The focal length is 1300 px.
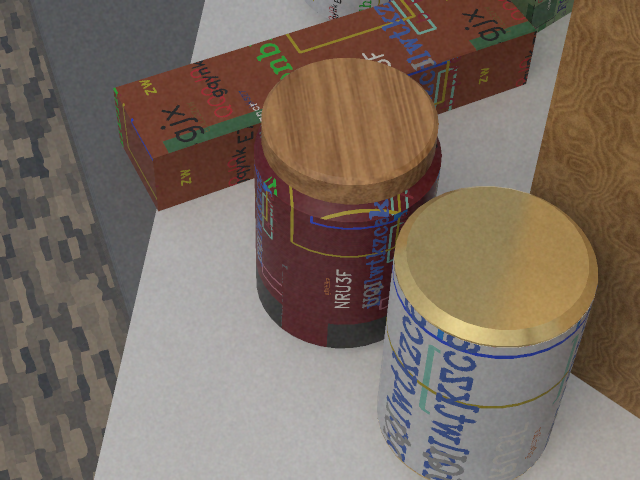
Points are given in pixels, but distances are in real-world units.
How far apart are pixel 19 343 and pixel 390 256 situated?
3.584 feet

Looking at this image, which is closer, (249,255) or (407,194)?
(407,194)

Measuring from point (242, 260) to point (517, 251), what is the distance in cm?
17.2

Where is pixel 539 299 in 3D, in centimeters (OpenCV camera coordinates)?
(7.7, 2.1, 45.6)

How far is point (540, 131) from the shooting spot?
2.172ft

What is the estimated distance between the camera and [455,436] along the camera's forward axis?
497mm

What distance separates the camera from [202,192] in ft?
2.05

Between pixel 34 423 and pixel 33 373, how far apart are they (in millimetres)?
68

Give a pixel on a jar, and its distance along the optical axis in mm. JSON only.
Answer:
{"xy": [339, 194], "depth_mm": 493}

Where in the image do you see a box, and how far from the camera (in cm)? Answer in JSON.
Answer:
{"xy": [225, 95], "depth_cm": 61.7}

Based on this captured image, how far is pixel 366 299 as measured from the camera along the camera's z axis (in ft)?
1.77

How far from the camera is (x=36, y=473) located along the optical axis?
4.697 ft

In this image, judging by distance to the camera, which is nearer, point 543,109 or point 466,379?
point 466,379

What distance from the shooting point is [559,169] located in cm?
49.4

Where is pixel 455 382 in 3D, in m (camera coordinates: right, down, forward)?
(0.049, 0.052, 0.471)

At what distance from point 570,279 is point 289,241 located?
0.388ft

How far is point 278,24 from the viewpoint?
0.71 metres

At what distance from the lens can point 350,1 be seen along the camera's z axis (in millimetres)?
687

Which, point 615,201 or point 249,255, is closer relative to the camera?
point 615,201
